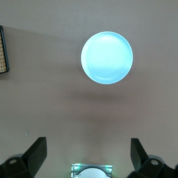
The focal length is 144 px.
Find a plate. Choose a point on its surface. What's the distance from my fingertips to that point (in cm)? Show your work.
Where the fingertips would meet: at (90, 141), depth ≈ 16.4 cm
Plate: at (106, 57), depth ≈ 52.7 cm
Ahead = object depth - fingertip depth = 52.7 - 16.4 = 36.3 cm
Right of the fingertips ≈ 3.6 cm
Down from the fingertips ≈ -17.5 cm
Straight-line distance = sqrt(ahead^2 + right^2 + down^2) = sqrt(36.3^2 + 3.6^2 + (-17.5)^2) = 40.5 cm
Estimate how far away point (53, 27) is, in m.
0.492
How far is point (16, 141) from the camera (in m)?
0.633
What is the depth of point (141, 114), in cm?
60.5
